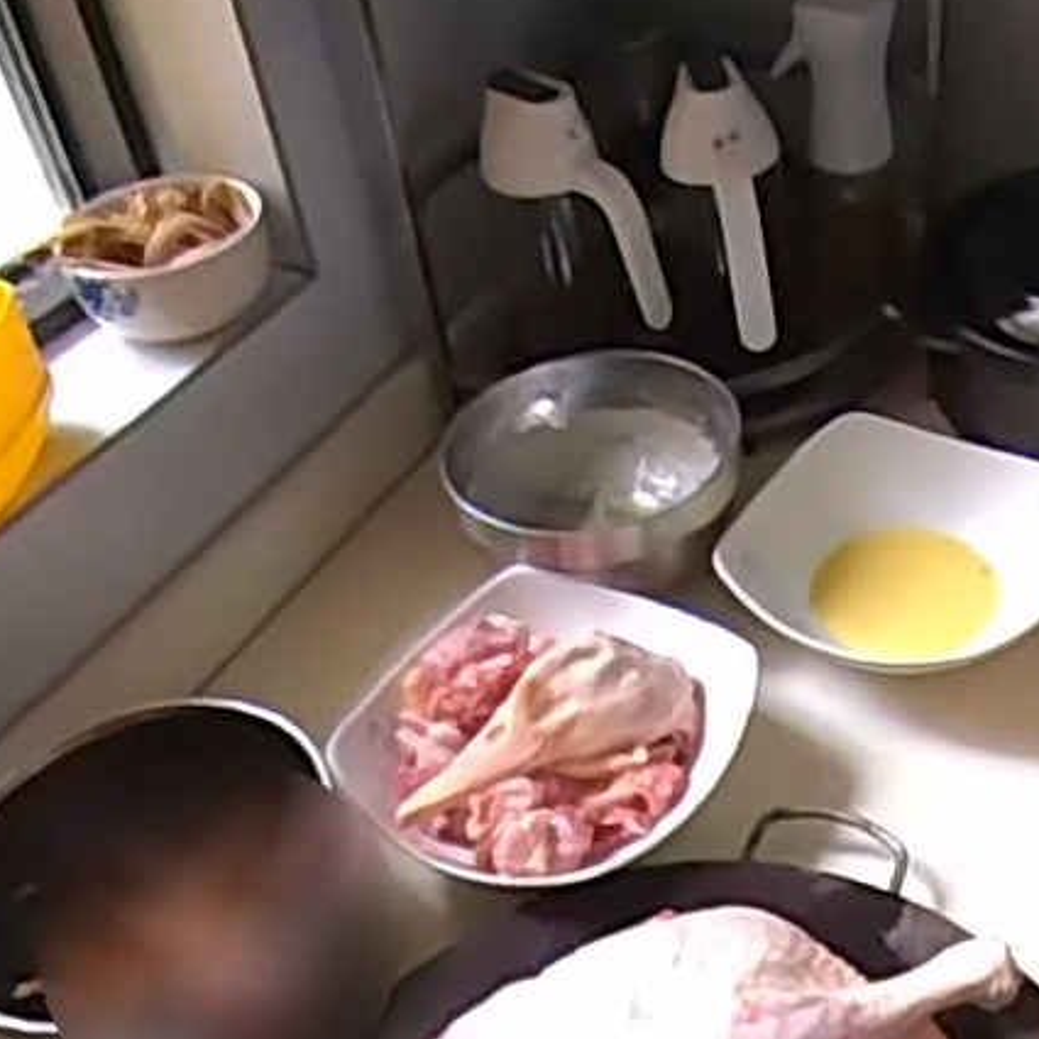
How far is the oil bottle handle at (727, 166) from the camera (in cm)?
83.7
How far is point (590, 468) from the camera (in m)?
0.774
